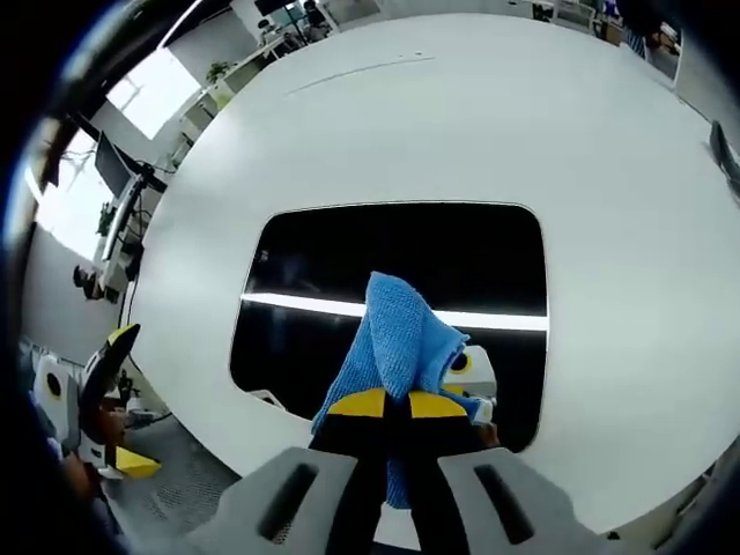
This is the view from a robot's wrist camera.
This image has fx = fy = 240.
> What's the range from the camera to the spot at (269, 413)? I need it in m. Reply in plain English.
From the viewpoint of this photo, the spot at (269, 413) is 0.152 m away.
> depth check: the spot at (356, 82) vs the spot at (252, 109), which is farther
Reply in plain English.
Ranking the spot at (356, 82) and the spot at (252, 109) by depth, the farther comes out as the spot at (252, 109).
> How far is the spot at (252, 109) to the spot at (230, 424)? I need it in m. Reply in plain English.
The distance of the spot at (252, 109) from the spot at (230, 424) is about 0.610 m.
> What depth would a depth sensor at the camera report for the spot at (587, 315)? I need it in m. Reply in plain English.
The range from the camera to the spot at (587, 315) is 0.114 m.
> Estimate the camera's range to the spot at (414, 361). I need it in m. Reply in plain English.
The spot at (414, 361) lies at roughly 0.109 m from the camera.
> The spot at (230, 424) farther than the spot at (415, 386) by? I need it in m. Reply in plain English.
The additional distance from the camera to the spot at (230, 424), beyond the spot at (415, 386), is 0.052 m.
